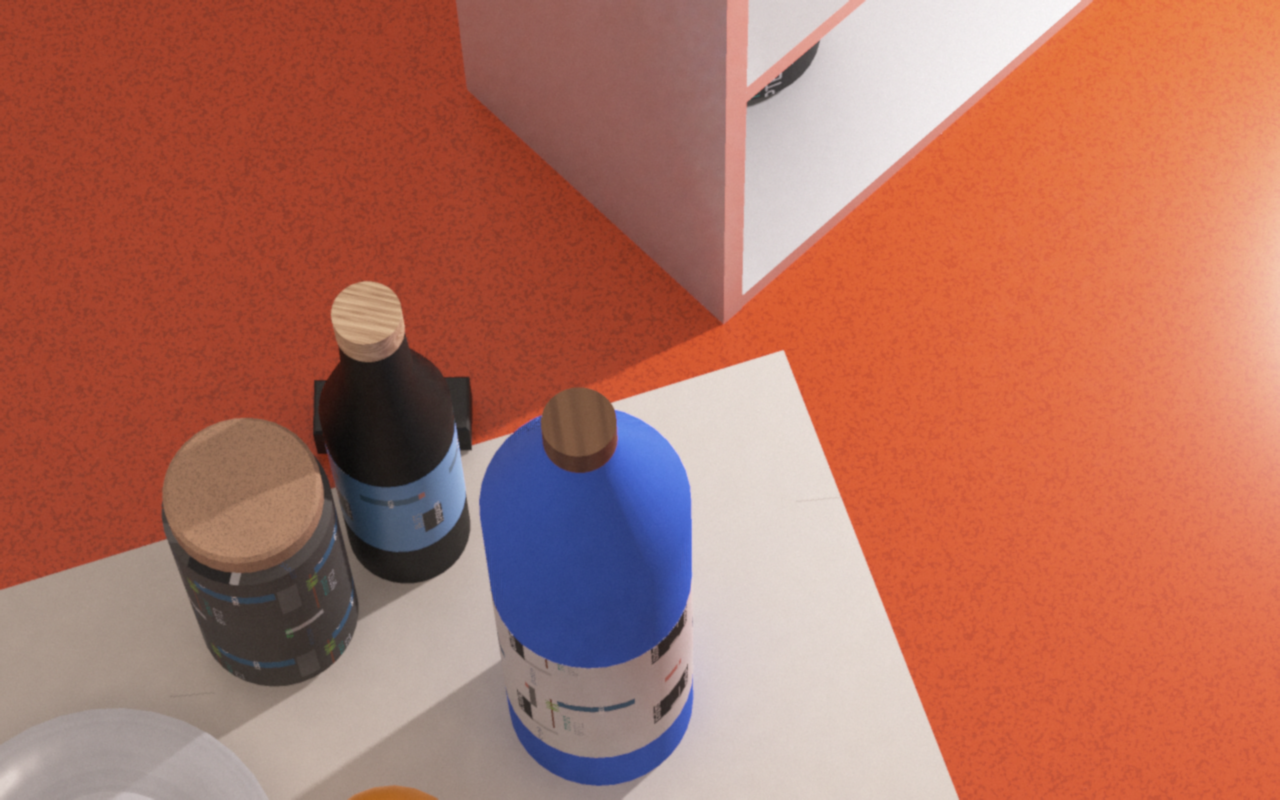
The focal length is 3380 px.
Of the jar at (260, 551) and pixel (845, 109), the lower depth value goes to the jar at (260, 551).
The estimated depth of the bottle at (392, 443) from the camera is 150 centimeters.
The depth of pixel (1218, 747) is 159 centimeters.
The depth of pixel (754, 120) is 173 centimeters.
The scene depth at pixel (93, 771) is 159 centimeters.
The distance from the camera to pixel (375, 470) is 152 centimeters.
Straight-line distance, pixel (1218, 747) to pixel (333, 637): 42 centimeters.
The picture puts pixel (333, 637) at a depth of 159 centimeters.
